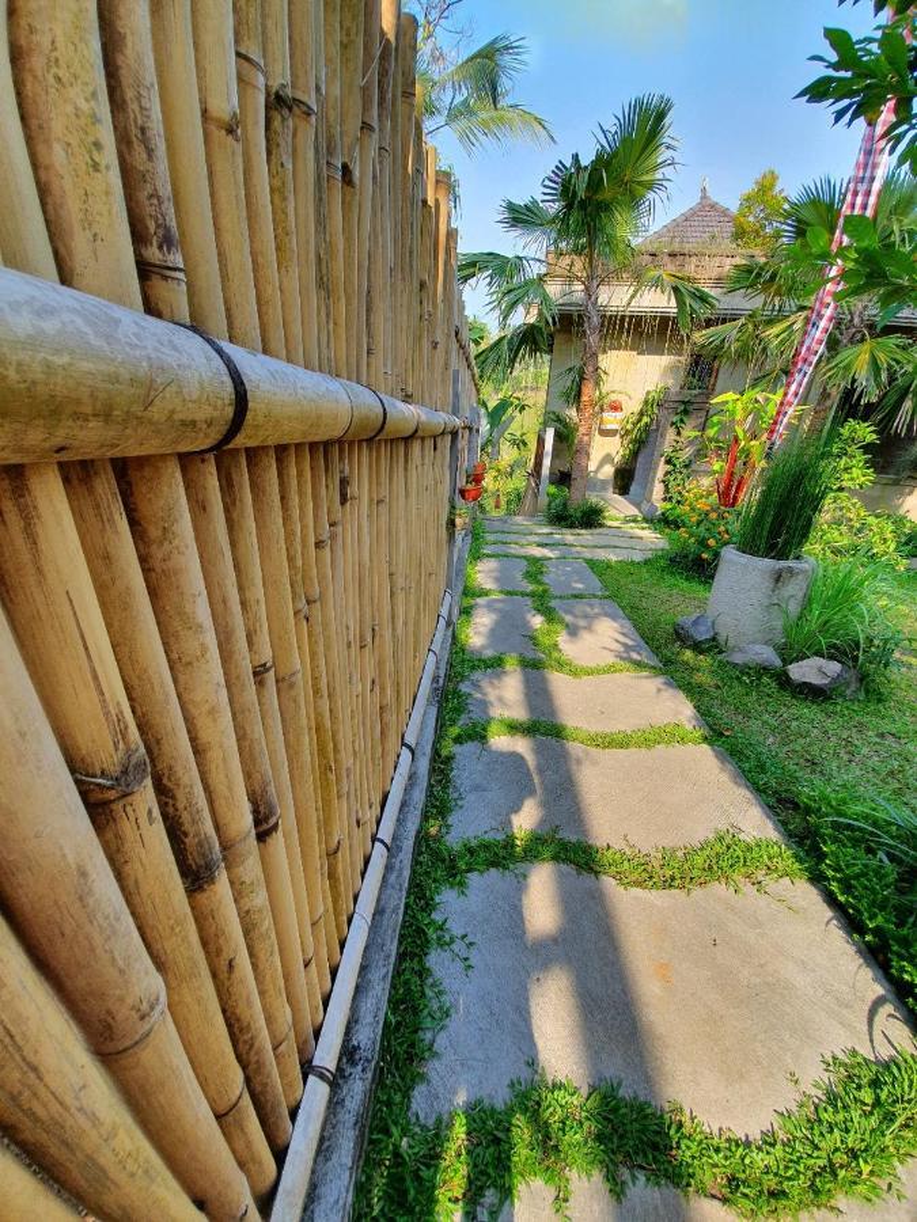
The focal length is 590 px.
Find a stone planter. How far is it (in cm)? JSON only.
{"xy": [756, 596], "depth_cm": 269.1}
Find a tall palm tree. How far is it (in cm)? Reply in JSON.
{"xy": [586, 254], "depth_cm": 468.8}
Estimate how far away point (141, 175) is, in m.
0.732
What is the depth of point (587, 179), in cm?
427.4
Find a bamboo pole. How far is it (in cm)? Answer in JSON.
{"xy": [181, 822], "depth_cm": 80.7}
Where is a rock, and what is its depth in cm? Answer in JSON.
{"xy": [823, 678], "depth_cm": 241.2}
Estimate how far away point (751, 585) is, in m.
2.690
